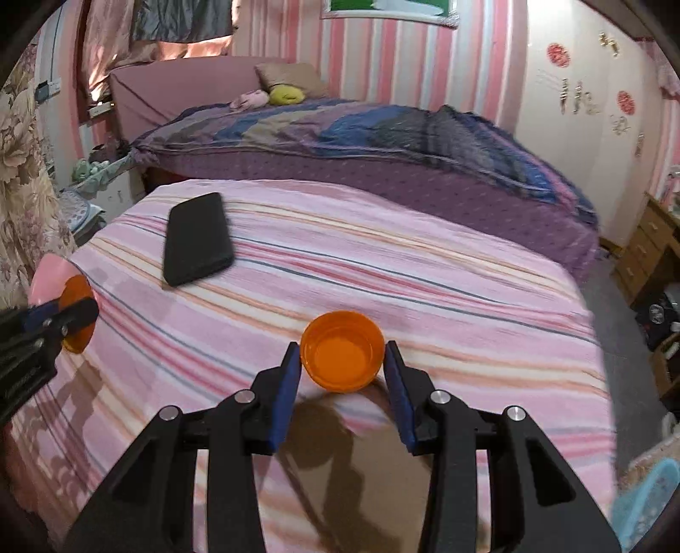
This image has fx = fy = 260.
At which pixel can you see an orange bottle cap, and how far away, in m? Answer none if you can't see it.
x=342, y=355, 0.119 meters
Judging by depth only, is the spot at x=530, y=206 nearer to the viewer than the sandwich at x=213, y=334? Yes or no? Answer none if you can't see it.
none
